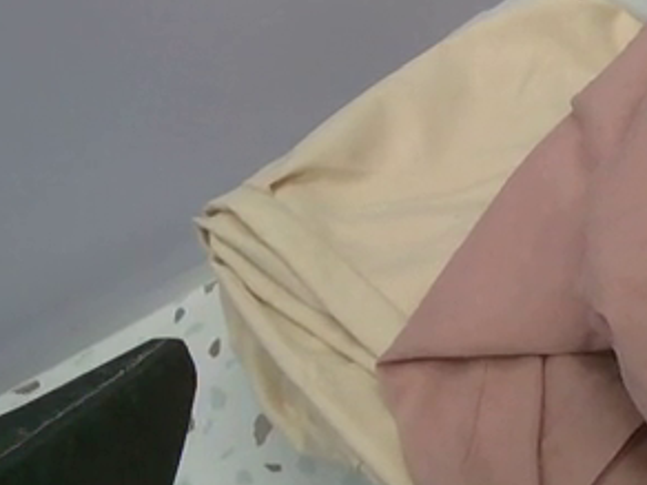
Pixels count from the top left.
farther from viewpoint the point at <348, 229> vs the point at <7, 304> ... point at <7, 304>
measured depth of the point at <495, 260> (millimetres) ... 327
further back: the point at <255, 145> or the point at <570, 417> ... point at <255, 145>
the point at <244, 71> camera range (millimetres) ... 524
the point at <125, 253> z distance from camera (millimetres) ... 597
Distance (the point at <348, 229>, the point at <495, 260>) (millimetres) ... 84
